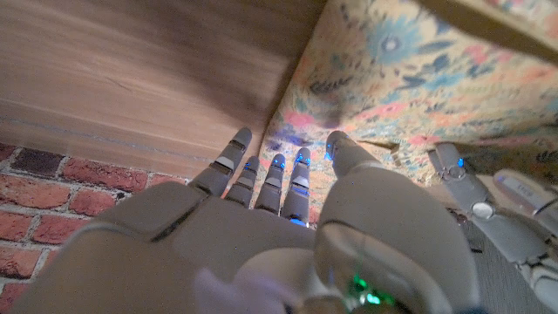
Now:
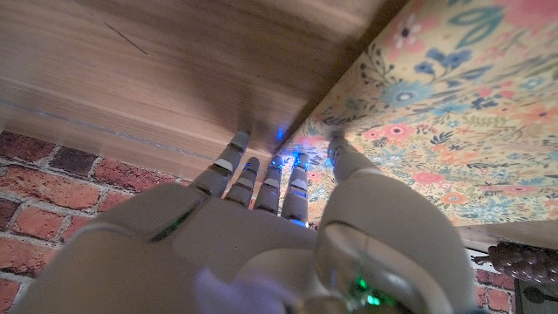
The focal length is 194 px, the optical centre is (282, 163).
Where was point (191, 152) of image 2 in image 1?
[161, 149]
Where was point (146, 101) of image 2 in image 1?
[123, 116]
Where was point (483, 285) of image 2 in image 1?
hidden
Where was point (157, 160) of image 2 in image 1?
[130, 156]
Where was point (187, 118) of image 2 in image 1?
[156, 126]
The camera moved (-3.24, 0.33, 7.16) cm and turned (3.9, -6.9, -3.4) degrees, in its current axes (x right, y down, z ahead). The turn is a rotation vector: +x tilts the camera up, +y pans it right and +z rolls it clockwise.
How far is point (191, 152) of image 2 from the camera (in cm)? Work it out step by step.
Same point in image 1: (161, 149)
Lens distortion: small
Without the rotation = (161, 149) rotated by (-3.9, 6.9, 3.4) degrees = (192, 157)
Parallax in y = 157 − 152 = 5 px, too small to triangulate
Estimated depth ≈ 21.0 cm
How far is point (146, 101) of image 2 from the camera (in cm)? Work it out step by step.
Same point in image 1: (123, 116)
Lens distortion: small
Without the rotation = (123, 116) rotated by (-3.9, 6.9, 3.4) degrees = (163, 125)
Parallax in y = 125 − 101 = 24 px
Pixels from centre = 125 − 163 = -38 px
Depth = (focal length × move down − pixels from centre × move ahead) ÷ parallax = (194 × 0.33 − (-38) × 7.16) ÷ 24 = (64.02 − (-272.08)) ÷ 24 = 336.1 ÷ 24 = 14.0 cm
